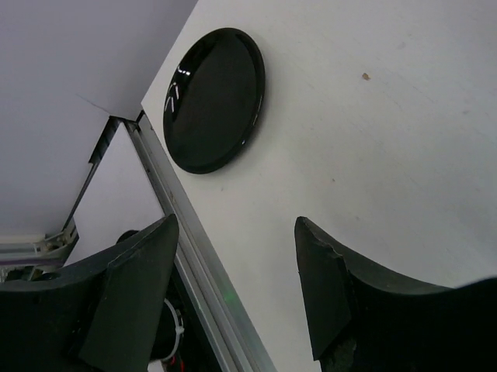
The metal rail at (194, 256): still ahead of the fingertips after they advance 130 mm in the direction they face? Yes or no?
no
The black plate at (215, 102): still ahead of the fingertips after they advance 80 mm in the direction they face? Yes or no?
yes
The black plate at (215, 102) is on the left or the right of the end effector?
left
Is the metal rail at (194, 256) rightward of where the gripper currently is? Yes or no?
no
